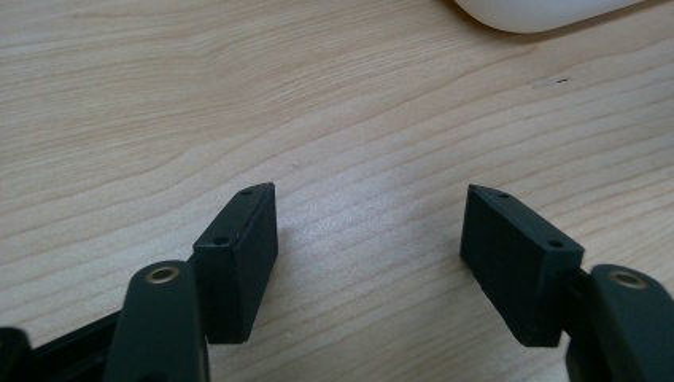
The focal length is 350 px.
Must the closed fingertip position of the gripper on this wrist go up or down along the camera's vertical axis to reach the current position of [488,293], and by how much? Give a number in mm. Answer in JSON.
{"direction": "down", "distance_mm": 18}

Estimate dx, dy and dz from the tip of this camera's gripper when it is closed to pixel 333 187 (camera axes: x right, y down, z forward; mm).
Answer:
(-12, -8, 5)

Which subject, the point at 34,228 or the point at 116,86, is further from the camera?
the point at 116,86

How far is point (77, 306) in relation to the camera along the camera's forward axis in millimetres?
97

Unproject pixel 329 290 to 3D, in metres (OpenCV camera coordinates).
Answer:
(-0.002, 0.029, 0.101)

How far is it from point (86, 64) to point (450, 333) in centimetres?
17.1

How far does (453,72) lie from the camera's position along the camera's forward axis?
5.71 inches

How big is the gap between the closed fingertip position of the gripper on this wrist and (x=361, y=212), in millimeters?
2

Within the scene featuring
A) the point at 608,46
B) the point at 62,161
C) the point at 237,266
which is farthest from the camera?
the point at 608,46

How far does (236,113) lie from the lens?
0.13 meters

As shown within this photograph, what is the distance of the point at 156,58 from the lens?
145mm

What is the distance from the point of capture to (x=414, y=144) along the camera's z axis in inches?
5.00

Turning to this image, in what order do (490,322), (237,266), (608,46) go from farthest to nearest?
(608,46) > (490,322) > (237,266)

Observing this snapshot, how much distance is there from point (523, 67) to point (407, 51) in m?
0.05

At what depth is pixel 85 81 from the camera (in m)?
0.14

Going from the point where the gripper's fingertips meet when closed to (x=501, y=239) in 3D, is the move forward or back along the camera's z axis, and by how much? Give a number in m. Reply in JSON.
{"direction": "back", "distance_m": 0.037}

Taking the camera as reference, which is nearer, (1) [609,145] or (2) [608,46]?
(1) [609,145]

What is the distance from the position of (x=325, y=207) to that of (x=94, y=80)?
110 mm

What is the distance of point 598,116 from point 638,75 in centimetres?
3.5

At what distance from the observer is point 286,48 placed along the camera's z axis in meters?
0.15

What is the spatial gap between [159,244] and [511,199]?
10.1 centimetres

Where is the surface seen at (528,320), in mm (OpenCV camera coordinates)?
(39, 26, 68)

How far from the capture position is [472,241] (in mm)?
87

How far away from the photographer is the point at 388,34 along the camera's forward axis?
0.510ft

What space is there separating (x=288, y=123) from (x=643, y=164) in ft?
0.43

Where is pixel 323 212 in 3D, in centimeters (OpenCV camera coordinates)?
(-0.4, 0.7, 11.3)

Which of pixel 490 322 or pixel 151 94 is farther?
pixel 151 94
